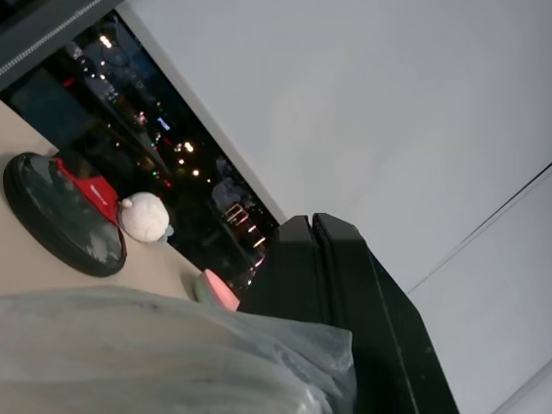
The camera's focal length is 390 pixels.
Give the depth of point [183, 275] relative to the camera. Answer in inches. It's roughly 28.4 in from the lens.
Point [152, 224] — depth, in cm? Looks like 62.9 cm.
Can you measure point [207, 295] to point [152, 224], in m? Roughly 0.155 m in a straight line.
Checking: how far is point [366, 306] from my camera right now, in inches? About 2.5 in from the camera.
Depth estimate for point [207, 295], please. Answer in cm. Around 66.7 cm.
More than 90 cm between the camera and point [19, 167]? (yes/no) no
